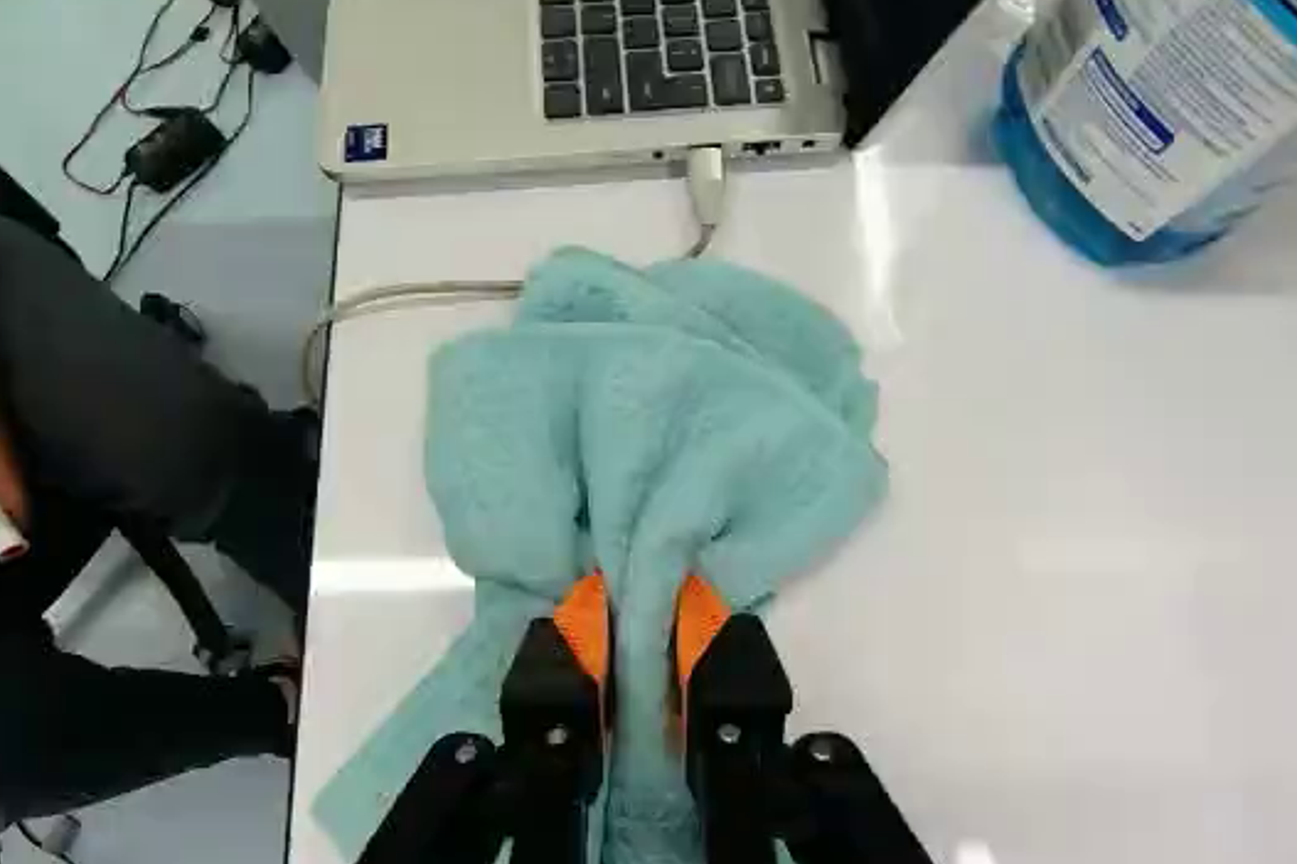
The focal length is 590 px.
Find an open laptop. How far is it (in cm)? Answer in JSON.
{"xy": [564, 35], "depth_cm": 25.8}
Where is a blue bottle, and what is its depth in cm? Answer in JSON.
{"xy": [1192, 72], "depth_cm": 17.5}
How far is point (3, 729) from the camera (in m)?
0.434
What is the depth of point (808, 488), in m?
0.200
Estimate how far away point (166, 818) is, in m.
0.908
